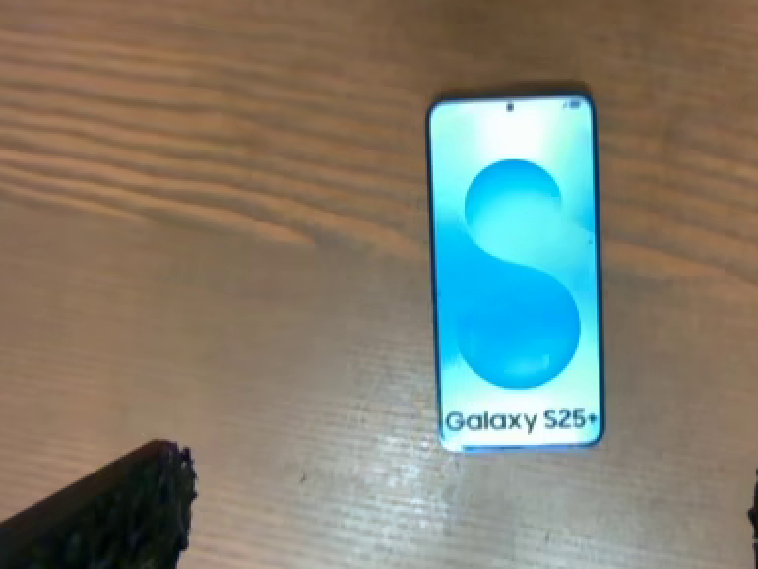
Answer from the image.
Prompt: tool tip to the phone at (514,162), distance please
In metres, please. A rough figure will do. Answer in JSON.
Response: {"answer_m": 0.20}

